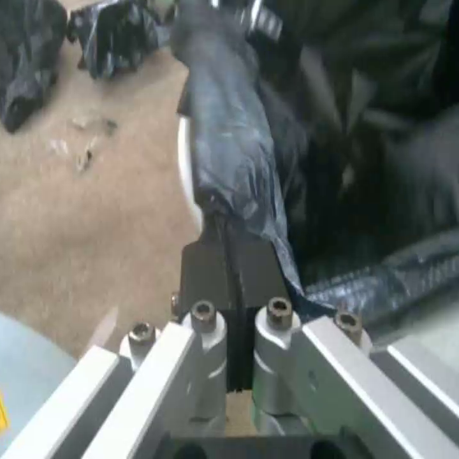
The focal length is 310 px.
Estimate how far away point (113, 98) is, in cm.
88.9
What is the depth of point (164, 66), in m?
0.952
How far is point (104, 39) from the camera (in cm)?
85.0
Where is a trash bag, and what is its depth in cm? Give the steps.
Pixel: (117, 32)
Edge pixels: (81, 47), (159, 20)
Apparent size = √((159 - 81)² + (47 - 20)²) = 83 px
True size ≈ 23.7 cm
Depth = focal length · true size / apparent size = 310 · 23.7 / 83 = 88.5 cm
